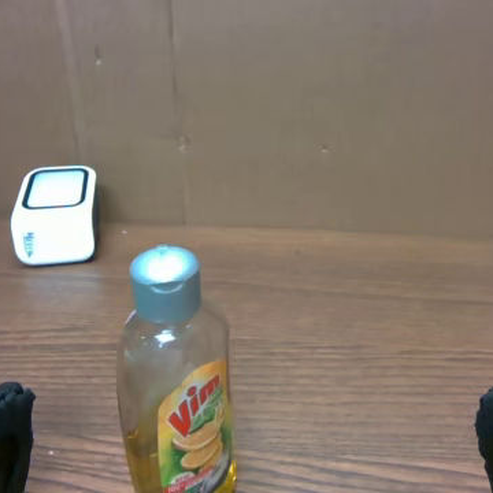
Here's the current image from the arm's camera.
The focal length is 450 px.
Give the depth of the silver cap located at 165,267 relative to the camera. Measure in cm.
19.5 cm
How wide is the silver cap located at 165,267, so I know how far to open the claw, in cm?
2.9 cm
